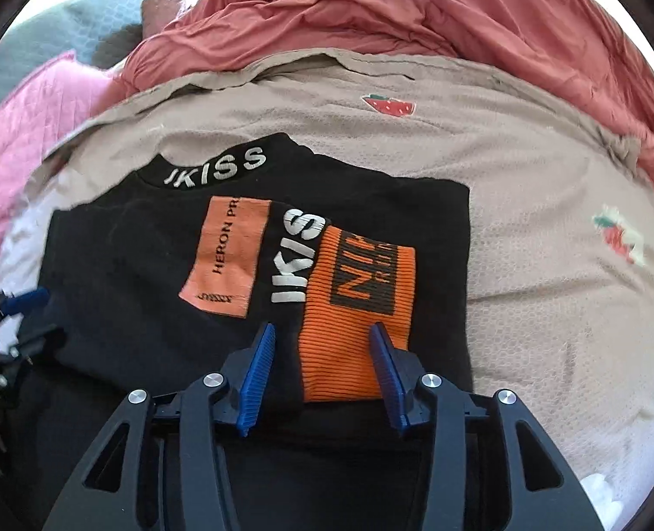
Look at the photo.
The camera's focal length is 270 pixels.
Which would the camera see as farther away: point column 516, row 287 or point column 156, row 375?
=> point column 516, row 287
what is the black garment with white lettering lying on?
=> a beige cloth
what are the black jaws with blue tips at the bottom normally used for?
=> they're used for gripping and picking things up.
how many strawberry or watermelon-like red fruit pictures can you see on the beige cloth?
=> two
